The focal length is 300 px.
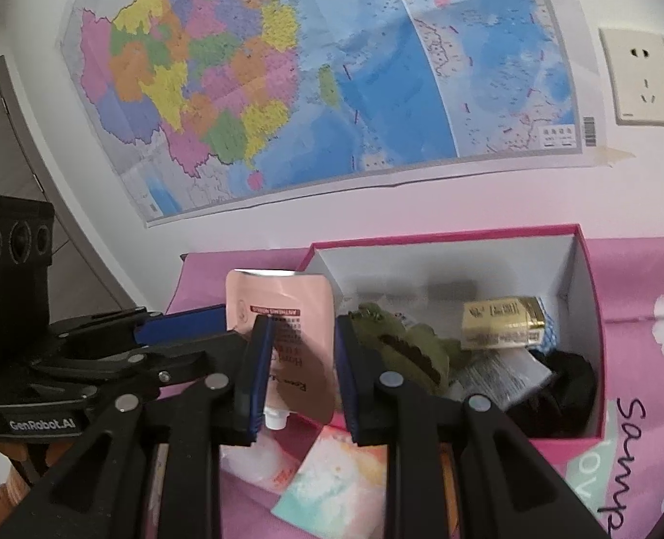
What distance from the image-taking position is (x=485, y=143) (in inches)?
9.36

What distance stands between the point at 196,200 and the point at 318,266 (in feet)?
1.043

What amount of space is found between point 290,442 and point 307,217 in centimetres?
29.2

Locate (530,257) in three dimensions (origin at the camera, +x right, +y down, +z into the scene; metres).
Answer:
(0.185, -0.008, 0.233)

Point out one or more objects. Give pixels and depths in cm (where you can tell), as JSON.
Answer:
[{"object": "green plush toy", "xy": [409, 348], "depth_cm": 22.1}, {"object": "open pink-rimmed box", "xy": [588, 284]}]

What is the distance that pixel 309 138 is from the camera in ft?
1.053

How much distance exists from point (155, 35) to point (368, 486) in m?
0.584

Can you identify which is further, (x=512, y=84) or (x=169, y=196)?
(x=169, y=196)

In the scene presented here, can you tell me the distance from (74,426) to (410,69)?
0.325 metres

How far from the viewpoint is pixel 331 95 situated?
0.890 feet

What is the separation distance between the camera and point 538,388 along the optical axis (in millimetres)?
160

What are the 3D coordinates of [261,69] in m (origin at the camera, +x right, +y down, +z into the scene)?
(-0.075, -0.228, 0.277)

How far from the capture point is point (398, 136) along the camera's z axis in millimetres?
274

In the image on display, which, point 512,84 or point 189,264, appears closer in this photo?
point 512,84

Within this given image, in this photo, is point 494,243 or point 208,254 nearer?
point 494,243

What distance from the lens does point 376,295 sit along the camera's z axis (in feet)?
1.201

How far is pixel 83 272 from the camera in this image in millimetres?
1087

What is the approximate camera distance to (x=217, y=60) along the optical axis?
28.5 cm
